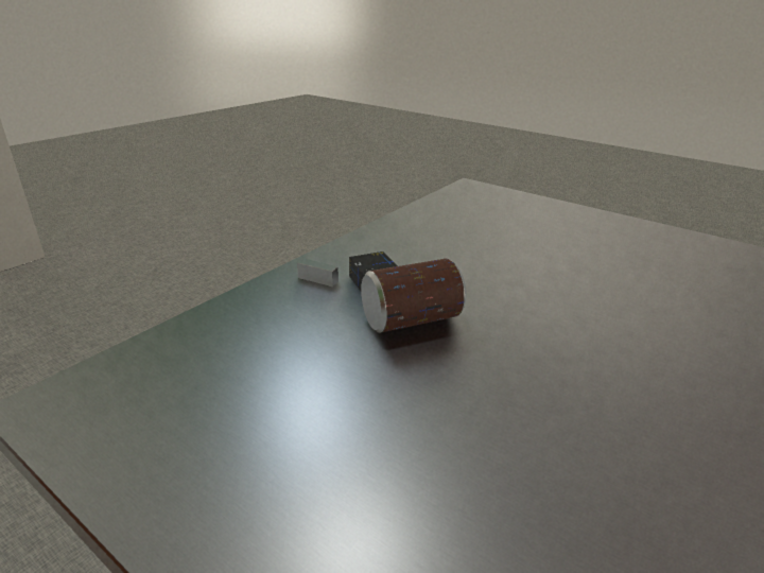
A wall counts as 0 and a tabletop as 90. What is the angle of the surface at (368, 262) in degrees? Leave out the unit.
90
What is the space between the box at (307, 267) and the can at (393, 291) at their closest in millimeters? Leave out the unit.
78
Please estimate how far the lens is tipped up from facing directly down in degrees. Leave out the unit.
61
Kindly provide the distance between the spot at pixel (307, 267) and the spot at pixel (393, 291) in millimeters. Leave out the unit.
182
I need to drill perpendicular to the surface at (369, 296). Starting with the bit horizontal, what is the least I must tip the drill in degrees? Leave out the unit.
0
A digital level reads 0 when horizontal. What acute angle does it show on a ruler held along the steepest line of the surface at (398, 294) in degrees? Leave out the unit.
52
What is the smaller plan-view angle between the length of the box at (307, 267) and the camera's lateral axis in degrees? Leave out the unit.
25
